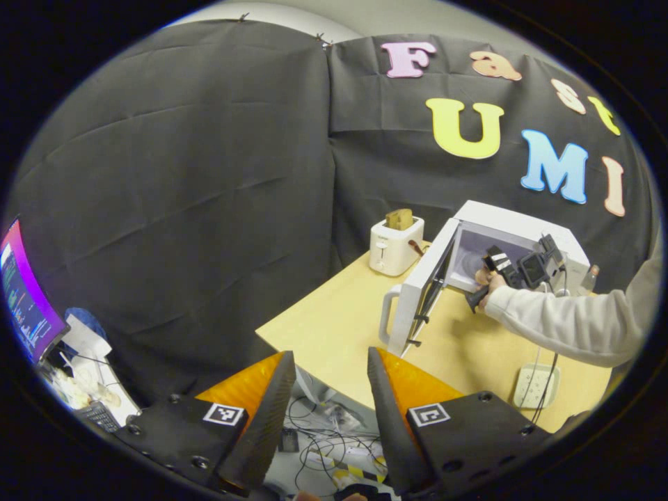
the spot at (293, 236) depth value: 104.2 cm
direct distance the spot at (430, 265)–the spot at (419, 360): 28.2 cm
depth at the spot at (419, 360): 44.8 cm
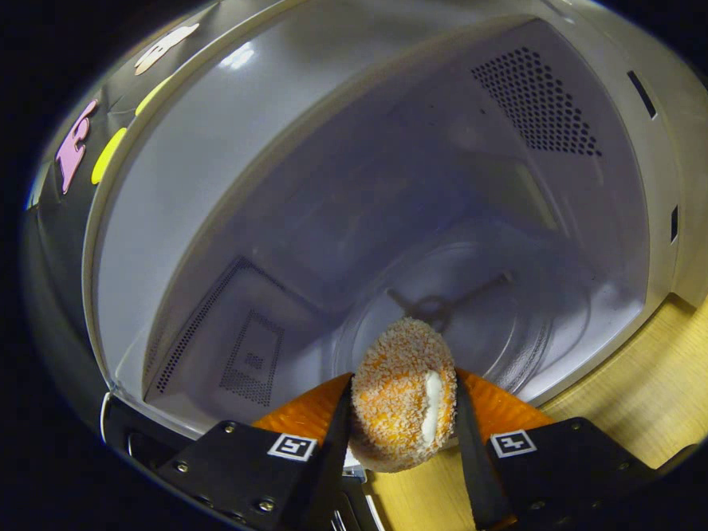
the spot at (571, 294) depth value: 12.3 cm
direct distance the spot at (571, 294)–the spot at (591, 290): 1.5 cm
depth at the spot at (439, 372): 10.6 cm
